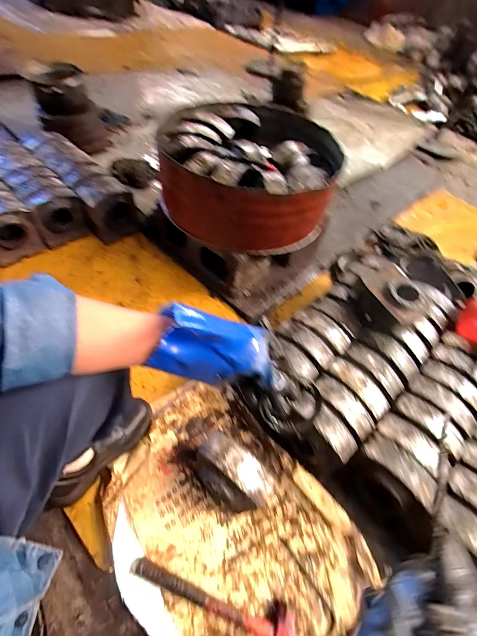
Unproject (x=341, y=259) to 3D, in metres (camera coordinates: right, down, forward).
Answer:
(0.396, -0.223, 1.169)

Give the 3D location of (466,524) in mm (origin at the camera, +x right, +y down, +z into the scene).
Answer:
(425, 384, 568)

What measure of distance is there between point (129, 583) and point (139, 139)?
6.405 ft

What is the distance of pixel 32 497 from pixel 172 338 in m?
0.276

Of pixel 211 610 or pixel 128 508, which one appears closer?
pixel 211 610

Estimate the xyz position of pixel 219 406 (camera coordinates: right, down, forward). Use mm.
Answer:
(-50, 232, 799)

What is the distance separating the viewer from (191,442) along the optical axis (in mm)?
735

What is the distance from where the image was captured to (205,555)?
2.078 feet

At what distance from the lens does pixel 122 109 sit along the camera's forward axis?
2.280 meters

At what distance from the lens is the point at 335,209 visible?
1.363m

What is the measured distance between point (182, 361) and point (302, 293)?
2.607 feet

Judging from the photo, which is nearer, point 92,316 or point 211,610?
point 92,316

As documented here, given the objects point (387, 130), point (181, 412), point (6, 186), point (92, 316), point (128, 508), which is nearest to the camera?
point (92, 316)

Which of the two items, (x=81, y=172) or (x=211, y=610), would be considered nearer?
(x=211, y=610)

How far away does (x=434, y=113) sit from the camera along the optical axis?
6.628 ft

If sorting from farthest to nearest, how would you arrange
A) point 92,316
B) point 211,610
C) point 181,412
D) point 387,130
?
point 387,130 > point 181,412 > point 211,610 > point 92,316

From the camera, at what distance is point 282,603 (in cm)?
59.6

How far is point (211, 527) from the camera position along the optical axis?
0.657m

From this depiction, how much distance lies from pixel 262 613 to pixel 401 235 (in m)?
1.291

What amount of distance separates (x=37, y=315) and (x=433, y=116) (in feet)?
8.673

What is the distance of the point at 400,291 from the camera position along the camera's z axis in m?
0.792

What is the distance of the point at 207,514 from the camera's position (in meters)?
0.662

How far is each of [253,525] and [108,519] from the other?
0.304 meters
